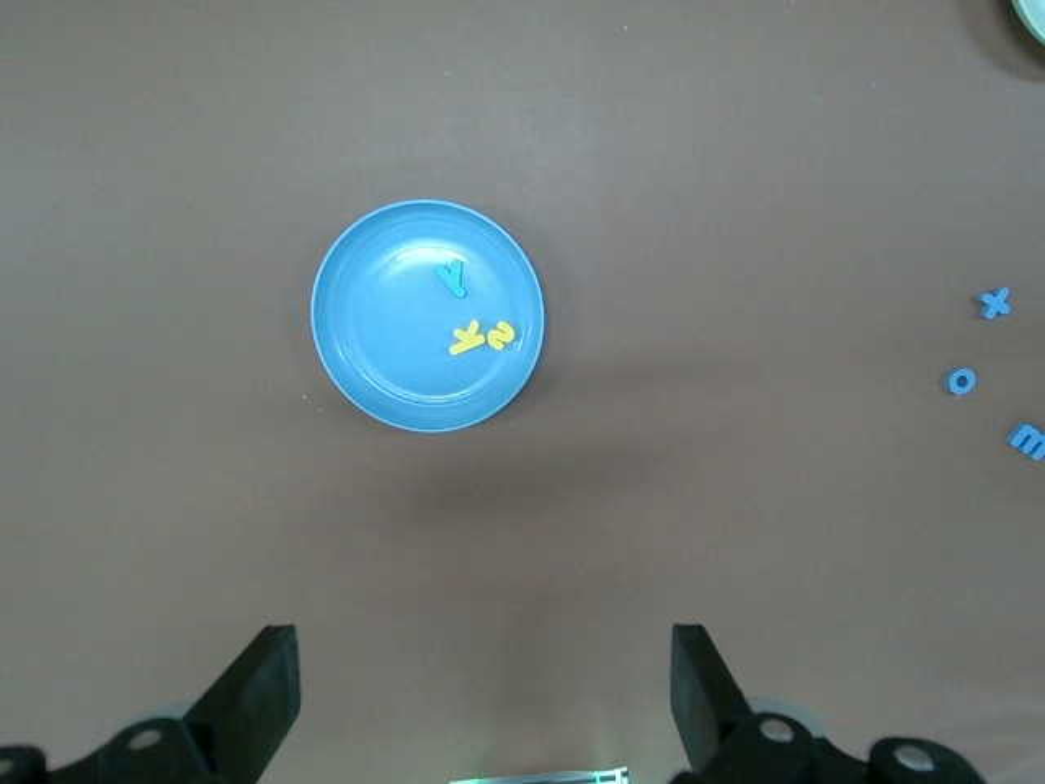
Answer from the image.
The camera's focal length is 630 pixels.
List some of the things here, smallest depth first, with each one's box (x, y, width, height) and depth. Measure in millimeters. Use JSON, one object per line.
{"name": "blue letter", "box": [436, 260, 31, 39], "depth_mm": 546}
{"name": "blue plate", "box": [312, 199, 232, 234], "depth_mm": 554}
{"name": "blue letter", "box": [947, 368, 29, 29], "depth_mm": 586}

